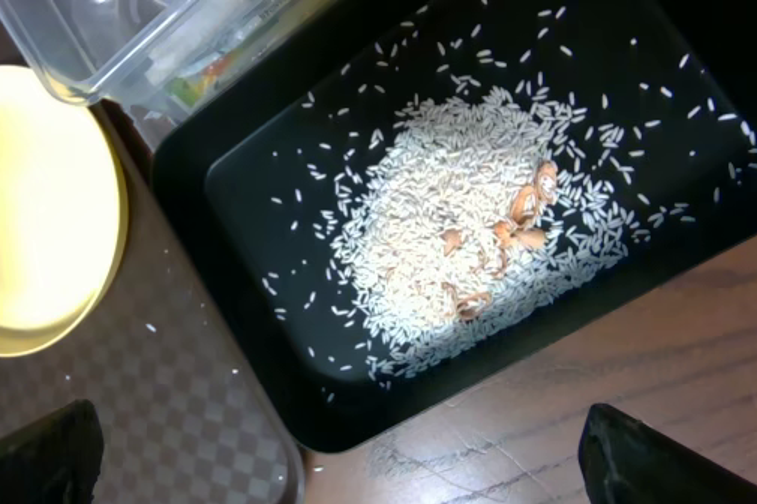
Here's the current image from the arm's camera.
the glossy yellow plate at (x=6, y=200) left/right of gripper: Left
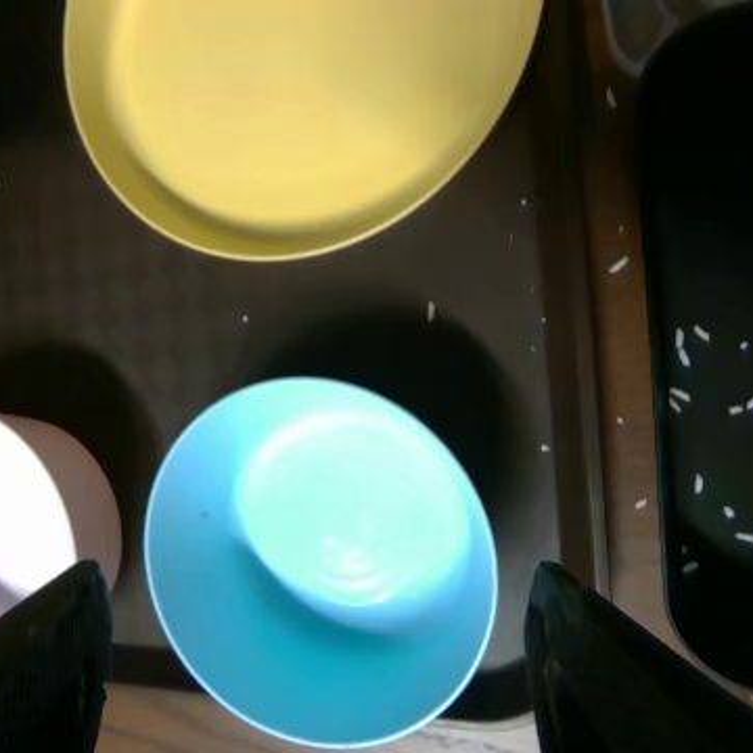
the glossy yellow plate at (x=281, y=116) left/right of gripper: Left
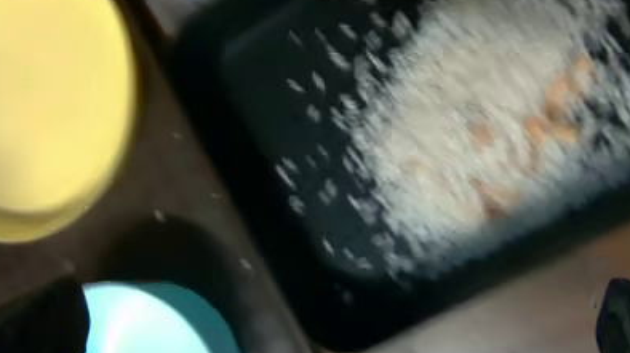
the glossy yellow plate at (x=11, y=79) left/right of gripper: Left
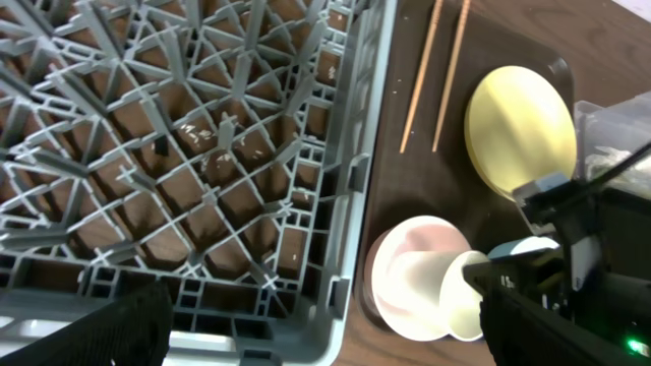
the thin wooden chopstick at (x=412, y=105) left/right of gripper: Right
